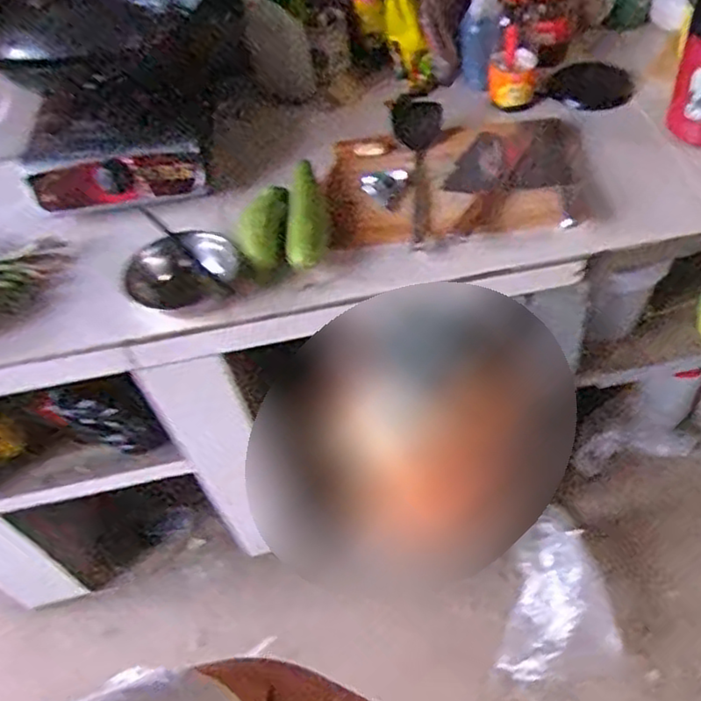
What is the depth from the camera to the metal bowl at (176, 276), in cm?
100.7
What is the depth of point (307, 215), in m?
1.037
